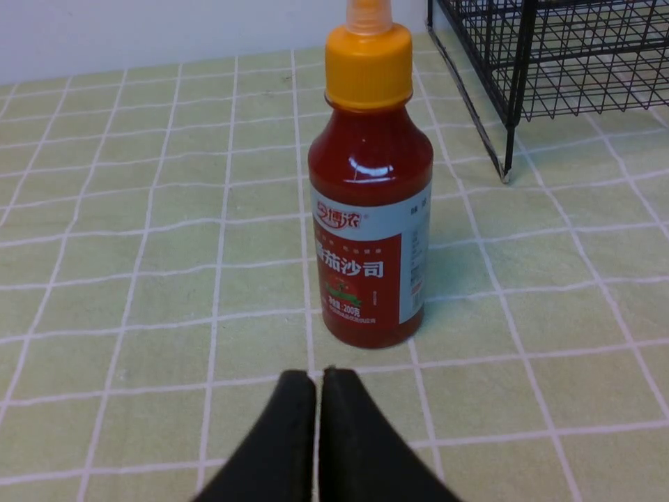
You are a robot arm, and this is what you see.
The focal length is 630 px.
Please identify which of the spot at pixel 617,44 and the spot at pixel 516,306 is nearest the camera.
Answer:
The spot at pixel 516,306.
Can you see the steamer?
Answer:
No.
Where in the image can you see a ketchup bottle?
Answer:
370,230
